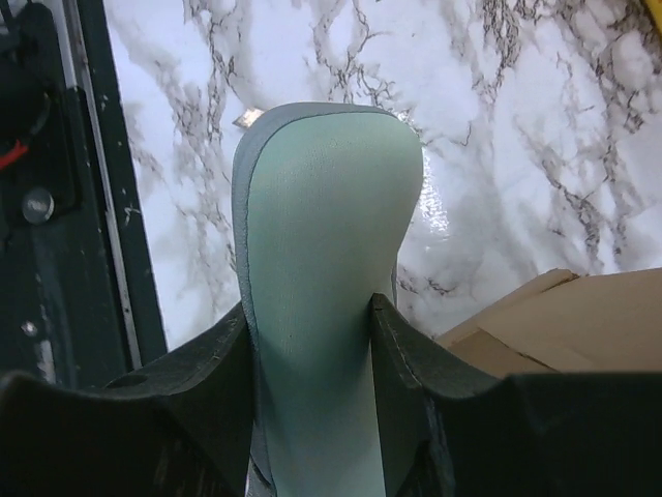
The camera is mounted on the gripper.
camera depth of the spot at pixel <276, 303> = 4.4 in
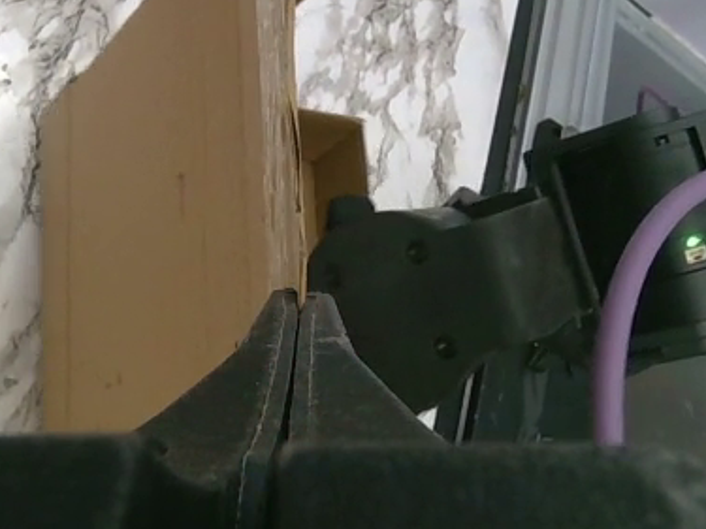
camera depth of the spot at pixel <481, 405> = 22.0 in
